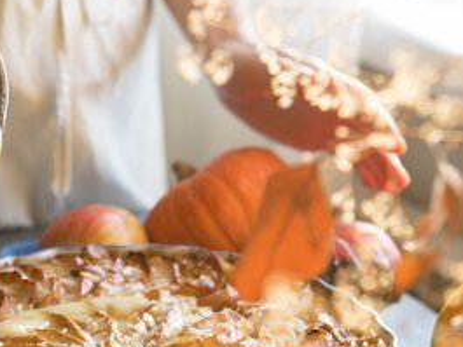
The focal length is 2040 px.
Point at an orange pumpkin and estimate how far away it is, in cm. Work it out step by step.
Position in the image: (215, 201)
Endpoints: (151, 241), (278, 157)
Span in the image = sqrt((278 - 151)^2 + (241 - 157)^2) = 152 px
Real span: about 9.9 cm
Depth = focal length * real span / span in the image = 2040 * 9.9 / 152 = 132.9 cm
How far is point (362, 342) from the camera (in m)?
1.154
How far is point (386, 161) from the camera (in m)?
1.248
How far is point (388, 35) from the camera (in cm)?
158.6
